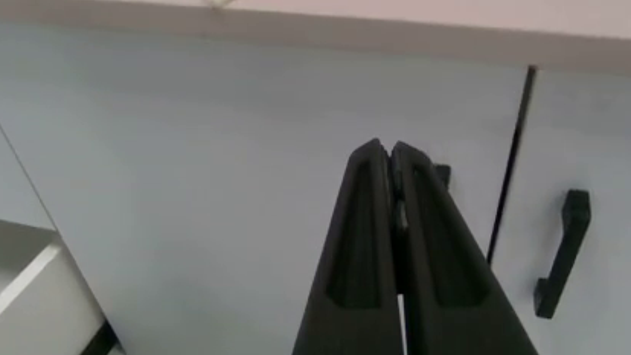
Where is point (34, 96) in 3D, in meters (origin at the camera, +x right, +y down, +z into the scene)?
(-0.205, -0.059, 0.373)

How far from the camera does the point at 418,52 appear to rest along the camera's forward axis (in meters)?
0.250

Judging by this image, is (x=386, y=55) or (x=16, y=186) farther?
(x=16, y=186)

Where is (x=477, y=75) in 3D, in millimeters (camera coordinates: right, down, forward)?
(90, -57, 269)

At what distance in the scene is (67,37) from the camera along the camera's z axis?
323 millimetres

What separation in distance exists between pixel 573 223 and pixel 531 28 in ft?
0.419

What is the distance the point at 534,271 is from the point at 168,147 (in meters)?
0.285

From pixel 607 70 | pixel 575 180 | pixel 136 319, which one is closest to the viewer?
pixel 607 70

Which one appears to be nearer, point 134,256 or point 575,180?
point 575,180

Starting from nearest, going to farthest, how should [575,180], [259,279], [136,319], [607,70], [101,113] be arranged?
[607,70] → [575,180] → [101,113] → [259,279] → [136,319]

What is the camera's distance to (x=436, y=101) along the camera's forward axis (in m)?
0.286

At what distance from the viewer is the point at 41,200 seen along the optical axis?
465mm

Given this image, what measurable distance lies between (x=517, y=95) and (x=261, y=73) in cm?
15.1

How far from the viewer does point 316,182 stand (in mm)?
351

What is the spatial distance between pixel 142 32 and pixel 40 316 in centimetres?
35.4

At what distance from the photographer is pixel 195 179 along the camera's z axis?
382 millimetres

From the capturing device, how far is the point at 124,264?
49.5 centimetres

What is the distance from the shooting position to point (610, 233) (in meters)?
0.315

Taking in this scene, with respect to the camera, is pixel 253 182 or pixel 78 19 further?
pixel 253 182

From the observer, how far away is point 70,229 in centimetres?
48.1

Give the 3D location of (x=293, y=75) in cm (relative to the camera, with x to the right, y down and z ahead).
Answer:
(-1.3, -6.1, 29.7)

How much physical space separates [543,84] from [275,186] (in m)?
0.195

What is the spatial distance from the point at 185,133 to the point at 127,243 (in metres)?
0.168
